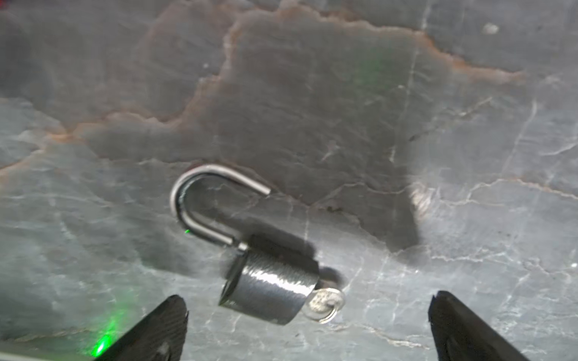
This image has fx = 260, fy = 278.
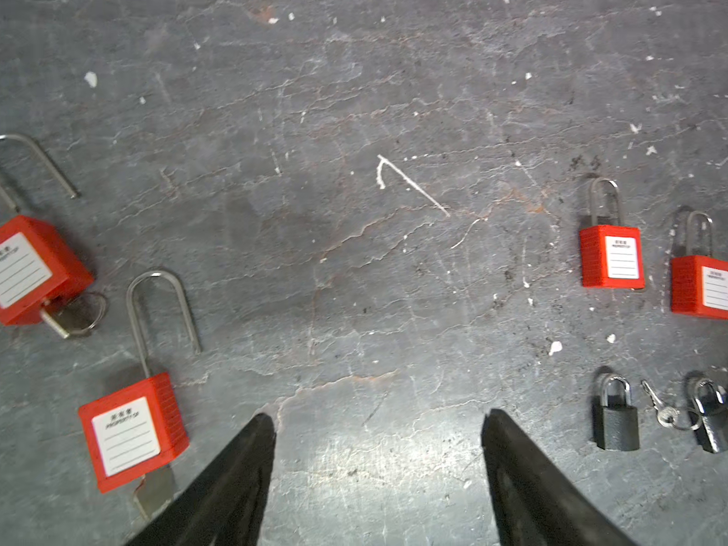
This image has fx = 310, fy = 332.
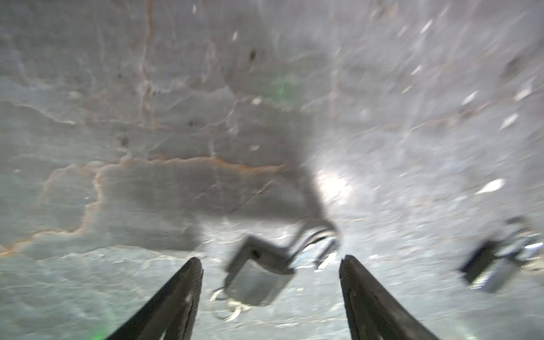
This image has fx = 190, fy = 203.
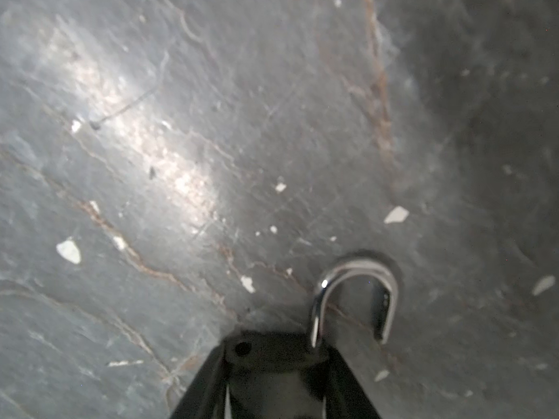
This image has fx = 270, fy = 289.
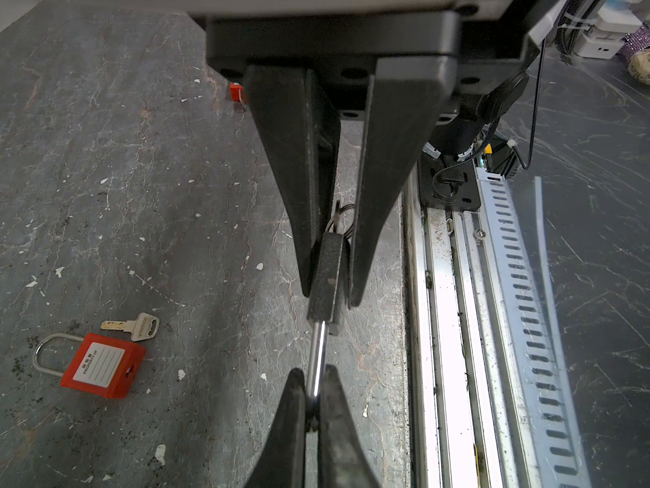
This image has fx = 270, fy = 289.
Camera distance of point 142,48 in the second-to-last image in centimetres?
6.1 centimetres
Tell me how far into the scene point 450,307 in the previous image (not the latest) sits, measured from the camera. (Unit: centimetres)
8.6 centimetres
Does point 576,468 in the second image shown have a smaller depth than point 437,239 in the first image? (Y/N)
N
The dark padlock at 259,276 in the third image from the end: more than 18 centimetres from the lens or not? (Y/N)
N
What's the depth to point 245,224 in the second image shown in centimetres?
21.5 centimetres
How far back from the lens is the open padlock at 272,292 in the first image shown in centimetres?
9.7 centimetres
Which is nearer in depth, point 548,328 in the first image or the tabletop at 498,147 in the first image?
the tabletop at 498,147 in the first image
